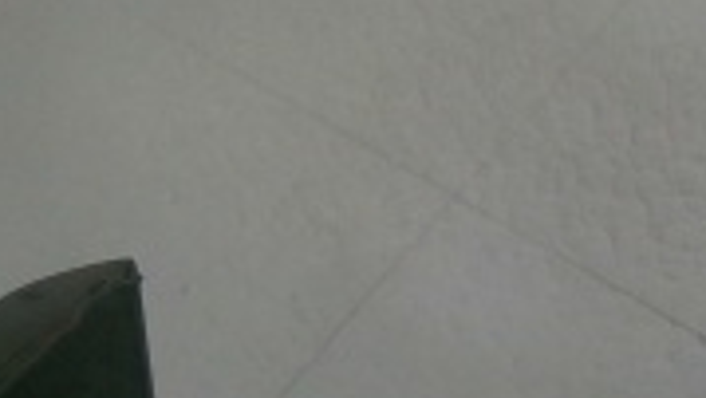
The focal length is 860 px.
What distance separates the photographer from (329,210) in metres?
0.176

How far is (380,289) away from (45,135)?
95 mm

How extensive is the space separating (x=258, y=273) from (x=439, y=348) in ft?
0.135

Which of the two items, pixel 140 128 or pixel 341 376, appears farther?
pixel 140 128

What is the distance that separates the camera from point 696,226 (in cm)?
14.8

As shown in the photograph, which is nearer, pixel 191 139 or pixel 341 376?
pixel 341 376

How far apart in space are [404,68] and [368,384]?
0.240 feet

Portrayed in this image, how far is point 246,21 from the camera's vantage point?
214 mm

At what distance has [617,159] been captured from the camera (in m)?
0.162

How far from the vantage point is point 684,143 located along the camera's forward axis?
0.521 ft

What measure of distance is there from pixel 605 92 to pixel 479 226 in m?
0.040

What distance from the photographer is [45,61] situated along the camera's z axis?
0.227m

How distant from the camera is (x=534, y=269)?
0.505 ft

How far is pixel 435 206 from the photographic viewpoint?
0.552 ft

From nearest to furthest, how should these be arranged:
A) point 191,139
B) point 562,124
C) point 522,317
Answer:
point 522,317 < point 562,124 < point 191,139

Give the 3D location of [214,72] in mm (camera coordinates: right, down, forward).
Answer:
(-31, -29, 208)

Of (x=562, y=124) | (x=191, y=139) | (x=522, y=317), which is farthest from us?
(x=191, y=139)

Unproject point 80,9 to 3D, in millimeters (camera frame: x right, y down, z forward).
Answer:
(-68, -48, 234)

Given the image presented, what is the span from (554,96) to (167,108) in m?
0.088

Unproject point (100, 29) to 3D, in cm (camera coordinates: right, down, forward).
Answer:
(-6.1, -4.2, 22.8)

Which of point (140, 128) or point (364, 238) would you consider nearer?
point (364, 238)

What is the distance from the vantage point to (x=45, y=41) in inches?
9.11
